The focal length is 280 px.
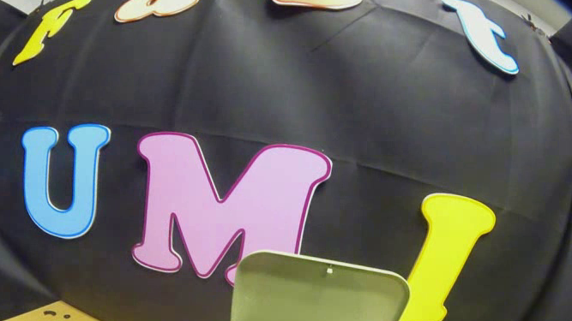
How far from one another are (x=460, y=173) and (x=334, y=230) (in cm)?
25.5

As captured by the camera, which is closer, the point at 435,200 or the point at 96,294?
the point at 435,200

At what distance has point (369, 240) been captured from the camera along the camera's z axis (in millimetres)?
420

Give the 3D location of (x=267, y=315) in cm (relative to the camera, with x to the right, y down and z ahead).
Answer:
(-1.8, 19.2, 25.9)

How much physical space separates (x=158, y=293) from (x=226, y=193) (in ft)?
0.979

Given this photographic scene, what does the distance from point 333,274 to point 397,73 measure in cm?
39.7

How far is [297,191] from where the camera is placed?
1.428ft

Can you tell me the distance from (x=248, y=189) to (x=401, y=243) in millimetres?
276

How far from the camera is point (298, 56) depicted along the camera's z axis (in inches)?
18.30

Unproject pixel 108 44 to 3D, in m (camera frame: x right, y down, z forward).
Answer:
(-0.393, -0.349, 0.505)

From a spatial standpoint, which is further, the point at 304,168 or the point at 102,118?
the point at 102,118

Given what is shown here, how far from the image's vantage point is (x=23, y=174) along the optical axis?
470 millimetres

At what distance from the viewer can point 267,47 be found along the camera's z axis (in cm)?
47.2

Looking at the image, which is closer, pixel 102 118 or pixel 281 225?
pixel 281 225

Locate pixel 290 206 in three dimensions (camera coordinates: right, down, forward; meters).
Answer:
(0.007, 0.083, 0.435)

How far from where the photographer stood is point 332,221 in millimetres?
429

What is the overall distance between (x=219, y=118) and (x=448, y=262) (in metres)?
0.490

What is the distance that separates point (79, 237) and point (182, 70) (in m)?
0.476

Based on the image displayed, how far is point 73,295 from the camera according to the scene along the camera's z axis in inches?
20.01

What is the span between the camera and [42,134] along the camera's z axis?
1.548ft

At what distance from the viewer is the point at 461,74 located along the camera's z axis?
1.422 ft
